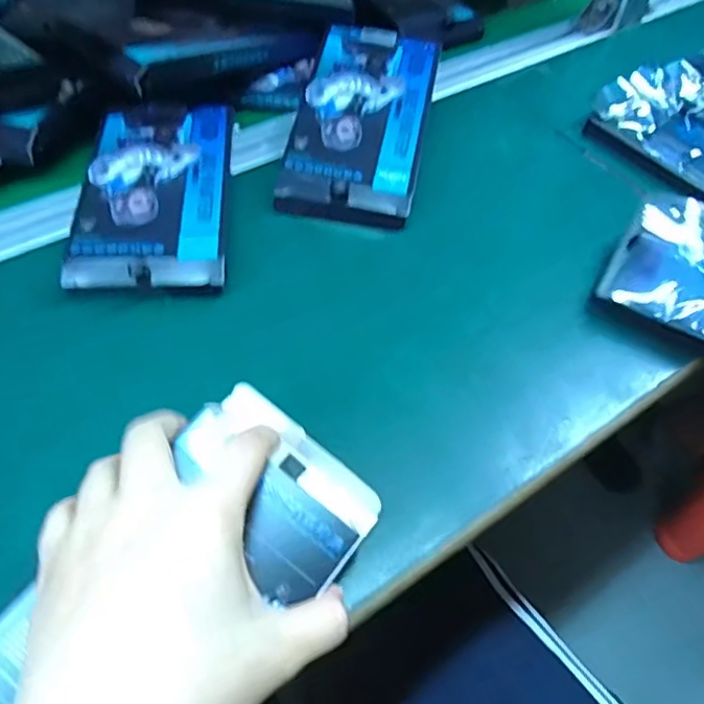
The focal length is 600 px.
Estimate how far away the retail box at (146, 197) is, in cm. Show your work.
Edge pixels: (147, 105), (146, 287)
Actual size: about 12.2 cm
Apparent size = sqrt((147 - 146)^2 + (287 - 105)^2) = 182 px
Depth = focal length * actual size / apparent size = 600 * 12.2 / 182 = 40.2 cm
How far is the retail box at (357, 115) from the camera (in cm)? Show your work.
Edge pixels: (375, 28), (339, 221)
Actual size: about 14.5 cm
Apparent size = sqrt((375 - 339)^2 + (221 - 28)^2) = 196 px
Depth = focal length * actual size / apparent size = 600 * 14.5 / 196 = 44.4 cm
